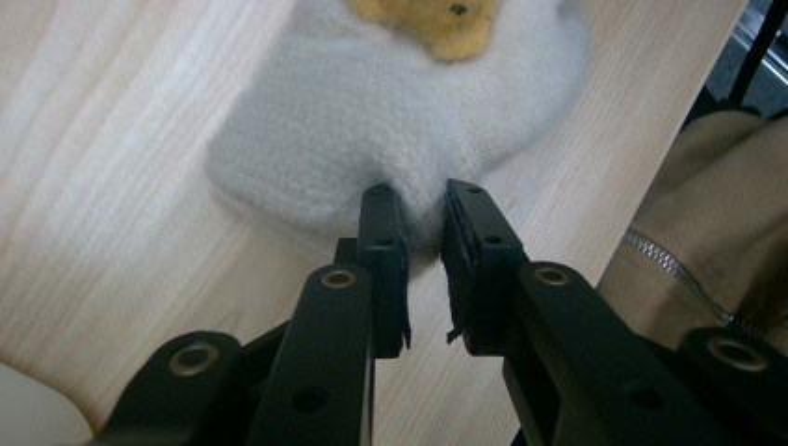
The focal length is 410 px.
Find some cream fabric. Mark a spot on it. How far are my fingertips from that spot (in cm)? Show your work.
Where the fingertips would meet: pixel (430, 230), depth ≈ 11.2 cm
Cream fabric: pixel (391, 112), depth ≈ 11.3 cm
Ahead = object depth − fingertip depth = 11.3 − 11.2 = 0.1 cm
Right of the fingertips ≈ -1.1 cm
Down from the fingertips ≈ -3.3 cm
Total distance = √(ahead² + right² + down²) = √(0.1² + (-1.1)² + (-3.3)²) = 3.5 cm
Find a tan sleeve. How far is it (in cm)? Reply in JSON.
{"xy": [716, 223], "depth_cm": 19.8}
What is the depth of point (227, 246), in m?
0.156
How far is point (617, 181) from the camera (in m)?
0.184
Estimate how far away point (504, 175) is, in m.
0.176
